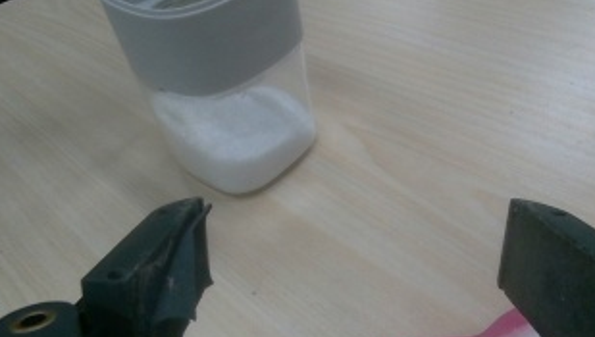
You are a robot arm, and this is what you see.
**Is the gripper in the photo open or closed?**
Open

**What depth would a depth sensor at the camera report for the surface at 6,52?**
Roughly 39.6 centimetres

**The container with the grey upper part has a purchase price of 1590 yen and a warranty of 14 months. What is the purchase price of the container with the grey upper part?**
The purchase price of the container is 1590 yen.

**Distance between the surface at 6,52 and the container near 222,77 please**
Roughly 32.7 centimetres

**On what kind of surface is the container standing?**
A light wood-grain surface

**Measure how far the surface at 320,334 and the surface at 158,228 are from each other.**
Roughly 11.0 centimetres

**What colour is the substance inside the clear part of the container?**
The substance inside the container is white.

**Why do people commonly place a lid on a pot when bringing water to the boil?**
A lid retains heat, so the water comes to the boil more quickly.

